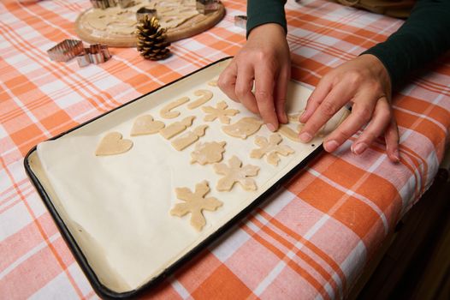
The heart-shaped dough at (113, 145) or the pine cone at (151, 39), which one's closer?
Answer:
heart-shaped dough
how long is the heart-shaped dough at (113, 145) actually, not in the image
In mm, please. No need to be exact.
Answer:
46
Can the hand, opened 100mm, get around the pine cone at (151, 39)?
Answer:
yes
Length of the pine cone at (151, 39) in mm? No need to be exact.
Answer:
77
